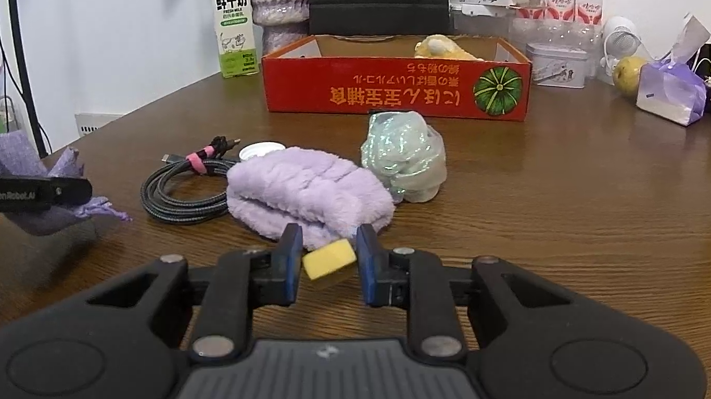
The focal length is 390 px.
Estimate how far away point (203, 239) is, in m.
0.25
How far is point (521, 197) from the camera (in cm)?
27.5
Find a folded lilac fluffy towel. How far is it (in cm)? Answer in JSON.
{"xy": [307, 191], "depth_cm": 22.0}
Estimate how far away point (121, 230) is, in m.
0.26
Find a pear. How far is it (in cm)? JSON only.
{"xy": [630, 74], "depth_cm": 48.1}
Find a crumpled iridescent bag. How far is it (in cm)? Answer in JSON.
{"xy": [403, 157], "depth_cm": 25.7}
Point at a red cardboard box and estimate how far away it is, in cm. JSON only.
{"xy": [395, 90], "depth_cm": 45.2}
